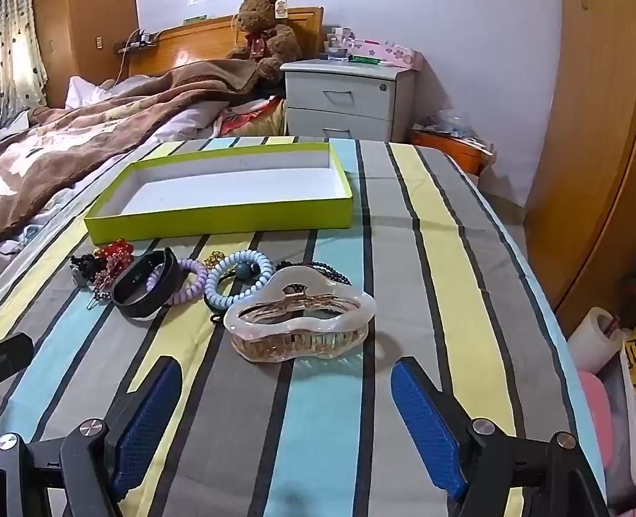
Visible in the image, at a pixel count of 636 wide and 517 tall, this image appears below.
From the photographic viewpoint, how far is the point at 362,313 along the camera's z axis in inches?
7.27

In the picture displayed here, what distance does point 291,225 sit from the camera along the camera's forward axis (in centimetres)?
30.4

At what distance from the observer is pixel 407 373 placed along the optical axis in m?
0.102

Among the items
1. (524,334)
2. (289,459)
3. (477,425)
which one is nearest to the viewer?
(477,425)

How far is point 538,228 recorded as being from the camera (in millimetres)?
1010

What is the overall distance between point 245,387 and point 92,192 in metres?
0.396

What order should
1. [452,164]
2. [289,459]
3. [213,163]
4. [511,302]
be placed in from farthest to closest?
[452,164], [213,163], [511,302], [289,459]

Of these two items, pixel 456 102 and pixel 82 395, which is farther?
pixel 456 102

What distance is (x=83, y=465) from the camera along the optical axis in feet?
0.151

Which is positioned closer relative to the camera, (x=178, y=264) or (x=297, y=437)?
(x=297, y=437)

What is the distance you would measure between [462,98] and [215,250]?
1.345m

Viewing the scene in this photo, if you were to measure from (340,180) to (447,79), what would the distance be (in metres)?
1.202

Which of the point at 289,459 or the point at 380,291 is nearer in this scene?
the point at 289,459

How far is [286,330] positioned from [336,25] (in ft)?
4.991

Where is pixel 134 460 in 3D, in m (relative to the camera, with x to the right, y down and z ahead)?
(-0.046, 0.052, 0.060)

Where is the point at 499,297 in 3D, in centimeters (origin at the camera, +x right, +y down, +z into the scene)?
(16.0, 3.1, 24.7)

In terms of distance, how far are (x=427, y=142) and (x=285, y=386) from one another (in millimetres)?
1209

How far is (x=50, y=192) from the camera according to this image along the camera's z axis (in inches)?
19.48

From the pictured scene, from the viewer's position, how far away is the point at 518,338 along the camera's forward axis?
0.695 feet

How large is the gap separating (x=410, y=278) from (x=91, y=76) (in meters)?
2.317

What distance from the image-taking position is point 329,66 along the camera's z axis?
93.8cm

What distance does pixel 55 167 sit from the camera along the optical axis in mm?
576

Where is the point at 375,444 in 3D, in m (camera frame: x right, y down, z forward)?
(0.034, 0.102, 0.155)
